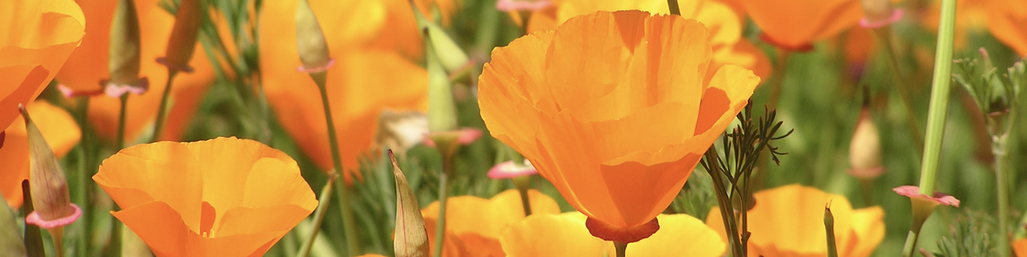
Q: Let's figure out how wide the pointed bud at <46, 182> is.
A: 0.7 cm
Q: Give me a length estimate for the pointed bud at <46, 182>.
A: 2.5 cm
